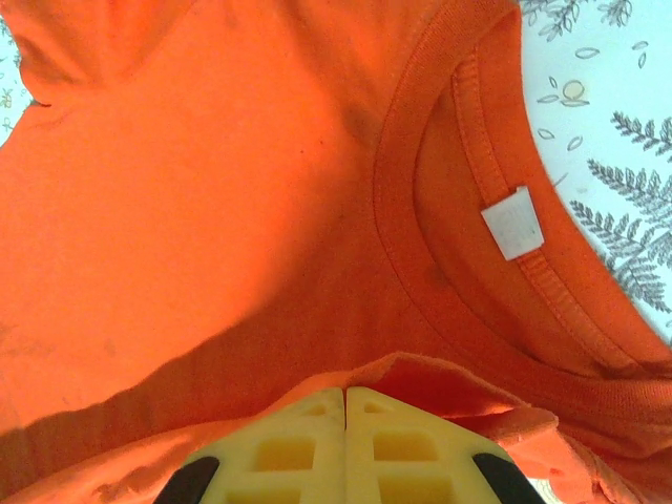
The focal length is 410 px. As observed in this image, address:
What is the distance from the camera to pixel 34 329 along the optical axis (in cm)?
33.9

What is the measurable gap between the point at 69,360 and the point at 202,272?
0.168m

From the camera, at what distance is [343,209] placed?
0.213 meters

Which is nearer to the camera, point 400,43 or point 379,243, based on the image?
point 400,43

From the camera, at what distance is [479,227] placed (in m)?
0.190

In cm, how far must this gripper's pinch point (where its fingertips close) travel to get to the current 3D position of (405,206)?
12.5

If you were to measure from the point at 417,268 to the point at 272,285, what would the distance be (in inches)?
3.44

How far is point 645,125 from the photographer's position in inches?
6.37

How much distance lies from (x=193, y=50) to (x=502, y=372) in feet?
0.777

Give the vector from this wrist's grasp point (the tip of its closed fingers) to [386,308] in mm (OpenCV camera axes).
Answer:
(24, -6, 124)

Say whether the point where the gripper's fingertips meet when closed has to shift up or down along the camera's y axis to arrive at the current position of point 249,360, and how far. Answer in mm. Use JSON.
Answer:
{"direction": "down", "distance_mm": 34}

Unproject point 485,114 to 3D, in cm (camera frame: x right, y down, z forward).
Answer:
(6.5, -6.0, 18.0)

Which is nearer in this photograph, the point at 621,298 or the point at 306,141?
the point at 621,298

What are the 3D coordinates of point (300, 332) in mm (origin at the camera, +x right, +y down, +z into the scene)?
(-23, 48, 243)

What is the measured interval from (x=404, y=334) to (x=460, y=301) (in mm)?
35

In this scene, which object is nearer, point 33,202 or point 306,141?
point 306,141

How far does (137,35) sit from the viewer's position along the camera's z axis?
236mm

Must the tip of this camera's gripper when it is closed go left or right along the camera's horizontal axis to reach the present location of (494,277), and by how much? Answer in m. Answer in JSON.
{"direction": "right", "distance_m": 0.072}

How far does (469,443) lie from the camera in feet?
0.216

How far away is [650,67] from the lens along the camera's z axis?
0.516ft

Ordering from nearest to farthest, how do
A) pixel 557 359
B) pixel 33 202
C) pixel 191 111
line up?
pixel 557 359 → pixel 191 111 → pixel 33 202

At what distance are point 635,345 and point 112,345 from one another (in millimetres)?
328

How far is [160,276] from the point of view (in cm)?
27.4

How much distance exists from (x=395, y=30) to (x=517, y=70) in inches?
2.23

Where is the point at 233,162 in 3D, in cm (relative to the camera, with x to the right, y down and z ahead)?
(-6.0, -5.1, 23.3)

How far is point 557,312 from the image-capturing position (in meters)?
0.182

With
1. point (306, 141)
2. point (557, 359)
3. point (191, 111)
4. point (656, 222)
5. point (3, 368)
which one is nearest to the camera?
point (656, 222)
